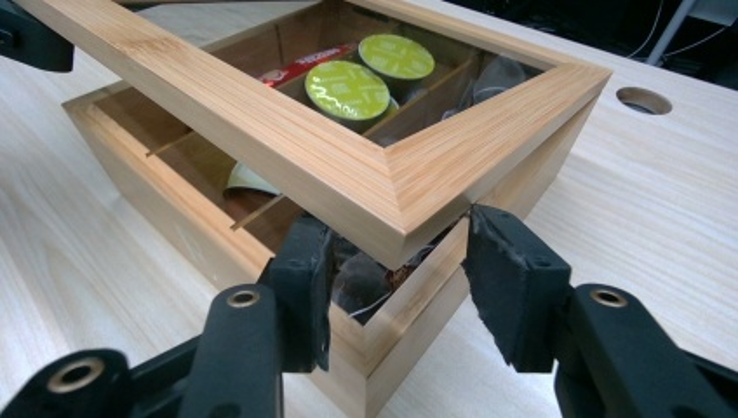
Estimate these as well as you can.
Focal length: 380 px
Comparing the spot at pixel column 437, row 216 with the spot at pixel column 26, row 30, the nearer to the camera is the spot at pixel column 437, row 216.
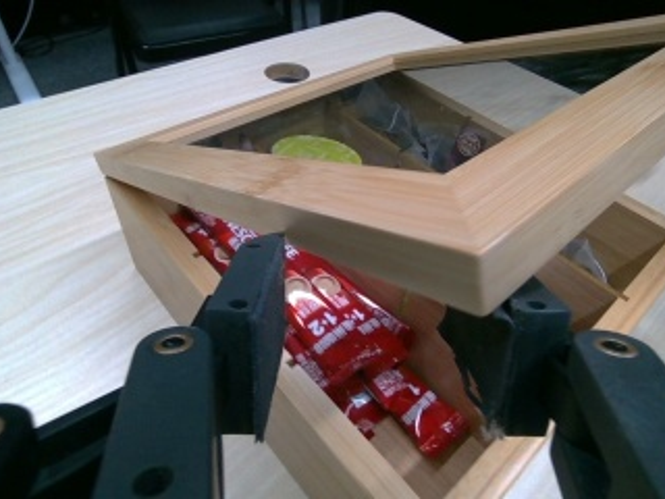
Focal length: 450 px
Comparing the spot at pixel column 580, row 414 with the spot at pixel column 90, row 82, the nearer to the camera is the spot at pixel column 580, row 414.
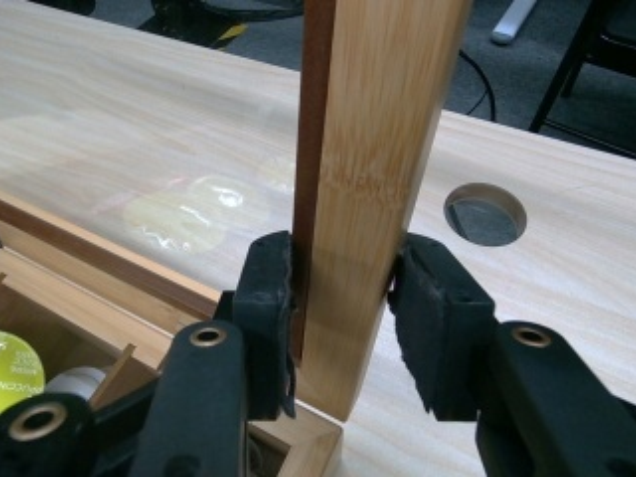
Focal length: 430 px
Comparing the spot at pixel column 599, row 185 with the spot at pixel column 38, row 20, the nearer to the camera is the spot at pixel column 599, row 185.
